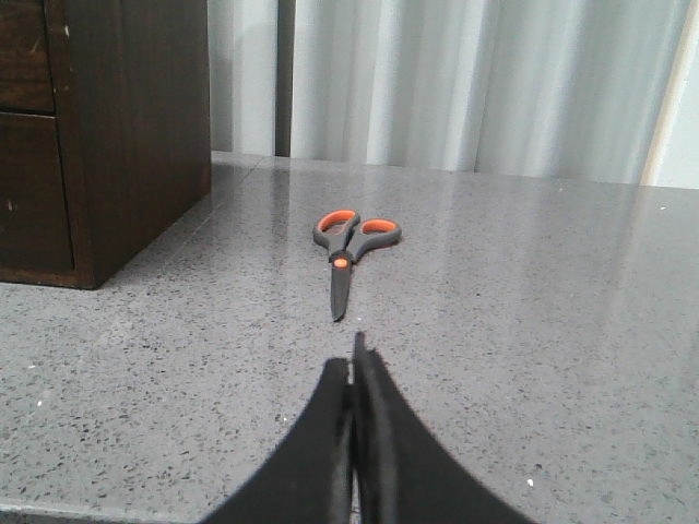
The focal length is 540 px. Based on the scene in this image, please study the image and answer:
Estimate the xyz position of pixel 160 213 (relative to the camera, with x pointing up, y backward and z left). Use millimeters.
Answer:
(30, -452, 156)

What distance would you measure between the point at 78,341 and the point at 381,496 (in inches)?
11.22

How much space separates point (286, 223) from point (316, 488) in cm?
45.1

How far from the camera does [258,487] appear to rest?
2.71 inches

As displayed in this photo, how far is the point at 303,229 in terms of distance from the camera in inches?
19.69

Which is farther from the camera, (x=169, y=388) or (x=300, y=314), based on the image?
(x=300, y=314)

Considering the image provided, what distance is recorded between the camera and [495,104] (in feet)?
2.486

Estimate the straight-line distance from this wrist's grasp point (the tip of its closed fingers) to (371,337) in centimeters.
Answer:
21.5

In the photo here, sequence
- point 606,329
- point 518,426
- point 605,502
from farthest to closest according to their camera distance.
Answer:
point 606,329 > point 518,426 > point 605,502

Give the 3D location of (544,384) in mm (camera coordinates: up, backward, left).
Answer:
(-75, -299, -109)

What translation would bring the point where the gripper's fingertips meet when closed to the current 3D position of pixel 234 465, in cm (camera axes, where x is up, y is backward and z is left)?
(-5.9, -11.1, 5.0)

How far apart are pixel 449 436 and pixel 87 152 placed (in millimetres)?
264

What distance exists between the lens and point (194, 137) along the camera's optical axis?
52.0cm

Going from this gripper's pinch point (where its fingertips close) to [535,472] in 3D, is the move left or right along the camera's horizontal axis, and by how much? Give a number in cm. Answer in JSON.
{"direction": "right", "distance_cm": 8.0}

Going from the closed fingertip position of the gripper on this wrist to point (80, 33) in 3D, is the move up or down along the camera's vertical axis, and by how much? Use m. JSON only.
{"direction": "up", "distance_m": 0.155}

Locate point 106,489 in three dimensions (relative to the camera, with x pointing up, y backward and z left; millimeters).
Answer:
(-94, -212, 93)

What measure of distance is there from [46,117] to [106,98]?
44 millimetres

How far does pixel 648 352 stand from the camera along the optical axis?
340mm

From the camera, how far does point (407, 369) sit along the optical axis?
0.990ft

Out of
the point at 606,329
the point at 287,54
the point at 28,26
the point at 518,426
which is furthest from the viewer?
the point at 287,54

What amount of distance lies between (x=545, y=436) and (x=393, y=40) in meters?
0.585

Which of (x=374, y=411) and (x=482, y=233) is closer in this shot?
(x=374, y=411)

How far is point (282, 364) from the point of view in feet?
0.979

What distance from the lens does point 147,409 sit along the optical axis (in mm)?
256

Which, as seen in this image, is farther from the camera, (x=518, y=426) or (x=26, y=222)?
(x=26, y=222)

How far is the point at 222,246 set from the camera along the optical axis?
1.468 ft

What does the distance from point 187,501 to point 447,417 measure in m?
0.126
